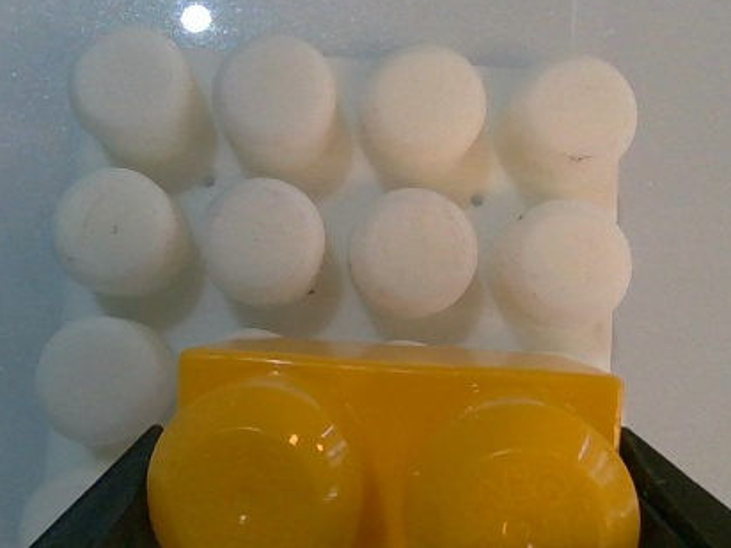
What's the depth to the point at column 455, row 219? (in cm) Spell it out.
fifteen centimetres
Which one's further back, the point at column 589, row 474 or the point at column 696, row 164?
the point at column 696, row 164
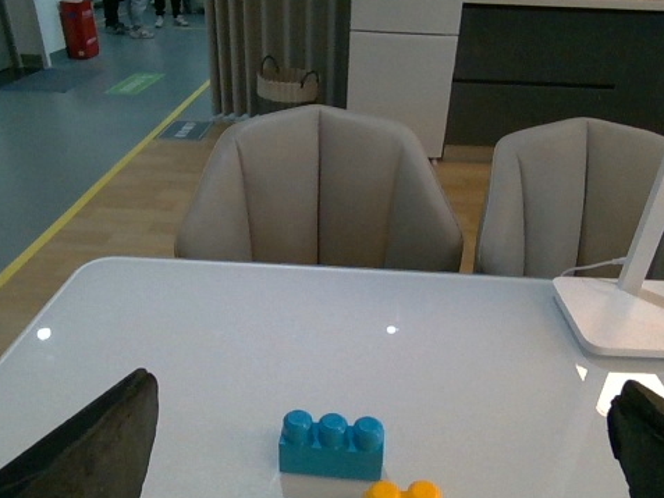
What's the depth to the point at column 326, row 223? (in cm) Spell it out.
ninety-eight centimetres
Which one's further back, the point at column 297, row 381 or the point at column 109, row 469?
the point at column 297, row 381
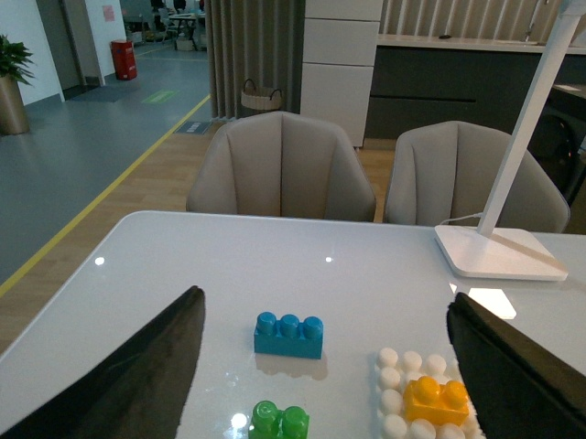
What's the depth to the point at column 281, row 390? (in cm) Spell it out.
forty-eight centimetres
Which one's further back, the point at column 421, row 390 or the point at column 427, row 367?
the point at column 427, row 367
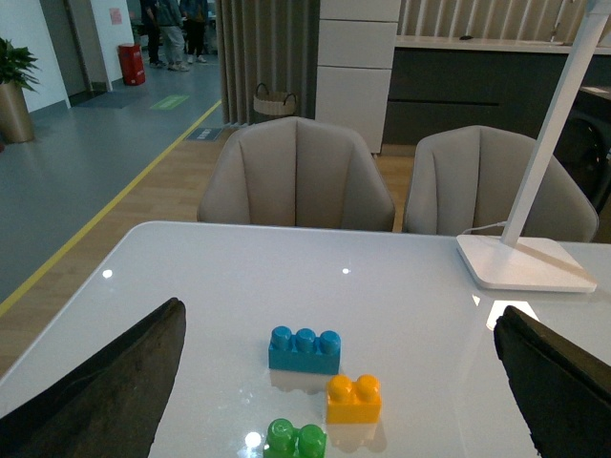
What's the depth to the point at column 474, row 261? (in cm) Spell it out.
seventy-four centimetres
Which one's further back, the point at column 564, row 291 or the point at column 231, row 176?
the point at column 231, row 176
